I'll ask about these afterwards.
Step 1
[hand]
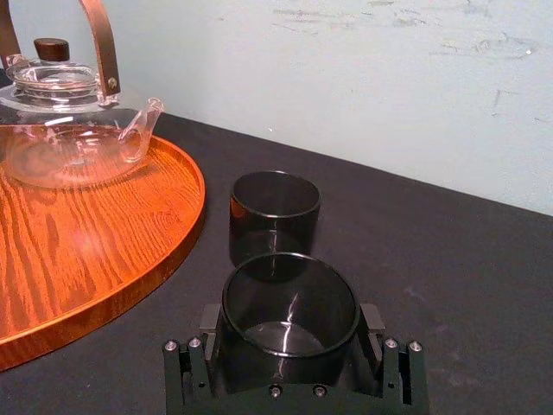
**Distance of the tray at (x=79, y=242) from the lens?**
~26.5 cm

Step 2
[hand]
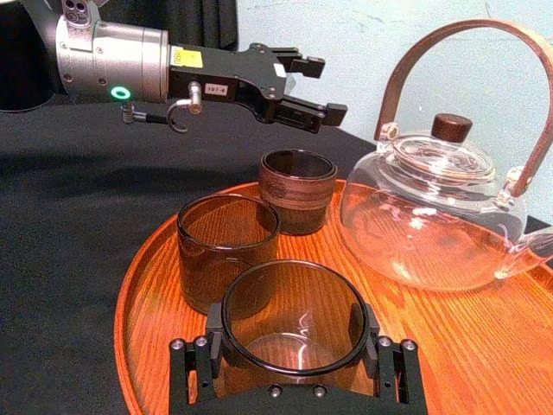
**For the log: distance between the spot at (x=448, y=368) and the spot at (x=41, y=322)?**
~25.6 cm

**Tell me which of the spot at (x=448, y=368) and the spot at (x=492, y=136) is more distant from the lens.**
the spot at (x=492, y=136)

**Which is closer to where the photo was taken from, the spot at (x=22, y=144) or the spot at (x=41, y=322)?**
the spot at (x=41, y=322)

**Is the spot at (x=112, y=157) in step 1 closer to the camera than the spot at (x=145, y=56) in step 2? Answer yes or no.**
no

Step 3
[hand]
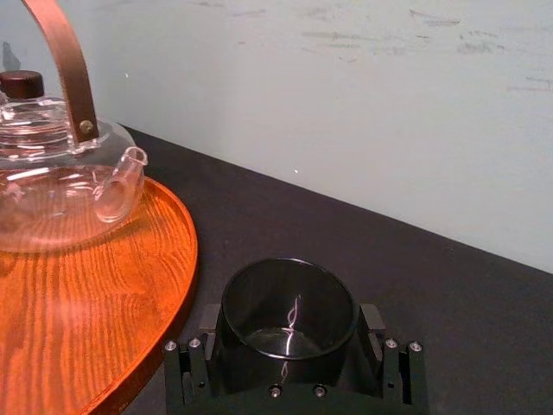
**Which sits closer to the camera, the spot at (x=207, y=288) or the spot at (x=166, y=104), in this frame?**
the spot at (x=207, y=288)

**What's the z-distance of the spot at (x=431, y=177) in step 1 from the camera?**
~42.1 cm

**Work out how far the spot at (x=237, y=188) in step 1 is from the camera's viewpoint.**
~25.5 cm

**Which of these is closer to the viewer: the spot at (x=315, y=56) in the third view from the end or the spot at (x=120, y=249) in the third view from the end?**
the spot at (x=120, y=249) in the third view from the end

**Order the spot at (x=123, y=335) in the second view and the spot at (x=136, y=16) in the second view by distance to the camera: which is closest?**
the spot at (x=123, y=335) in the second view

